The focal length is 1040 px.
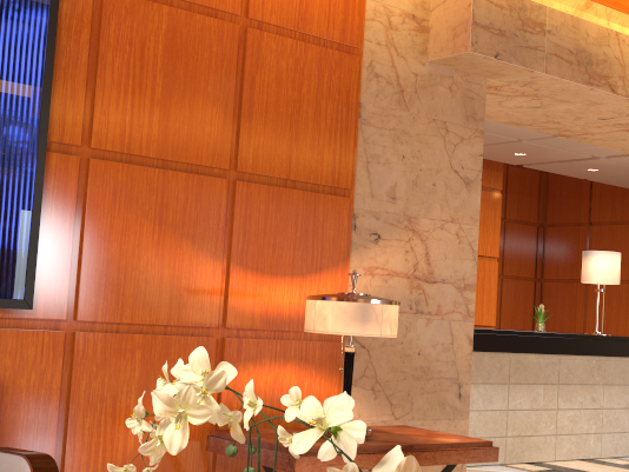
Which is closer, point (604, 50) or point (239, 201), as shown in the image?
point (239, 201)

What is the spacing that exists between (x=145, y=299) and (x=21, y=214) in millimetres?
738

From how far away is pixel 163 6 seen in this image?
5113 mm

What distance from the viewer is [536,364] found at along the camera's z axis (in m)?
9.13

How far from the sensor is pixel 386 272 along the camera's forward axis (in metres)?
6.00

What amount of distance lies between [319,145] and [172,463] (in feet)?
6.03

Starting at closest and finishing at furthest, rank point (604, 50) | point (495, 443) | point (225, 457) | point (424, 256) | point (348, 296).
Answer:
point (348, 296) < point (225, 457) < point (424, 256) < point (604, 50) < point (495, 443)

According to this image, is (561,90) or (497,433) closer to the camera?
(561,90)

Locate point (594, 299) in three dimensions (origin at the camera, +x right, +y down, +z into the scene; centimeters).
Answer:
(385, 87, 1419)

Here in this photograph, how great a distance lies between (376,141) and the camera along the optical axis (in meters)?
5.97

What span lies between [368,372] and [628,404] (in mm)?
4920

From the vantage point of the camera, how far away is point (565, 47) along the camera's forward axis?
21.2ft

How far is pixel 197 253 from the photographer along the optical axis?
5.20 m

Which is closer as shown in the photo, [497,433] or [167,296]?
[167,296]

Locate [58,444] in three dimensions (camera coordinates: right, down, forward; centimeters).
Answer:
(-115, 94, 477)

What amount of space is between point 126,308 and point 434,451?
160 cm

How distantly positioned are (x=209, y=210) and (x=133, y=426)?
326 cm

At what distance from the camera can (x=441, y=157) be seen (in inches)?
247

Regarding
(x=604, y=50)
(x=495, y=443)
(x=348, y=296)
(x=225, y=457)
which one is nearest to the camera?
(x=348, y=296)

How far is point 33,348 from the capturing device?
4.69m

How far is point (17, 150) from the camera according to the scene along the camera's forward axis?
15.1ft

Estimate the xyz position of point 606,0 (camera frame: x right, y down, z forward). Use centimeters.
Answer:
(205, -166, 725)

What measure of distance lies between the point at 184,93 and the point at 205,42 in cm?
29
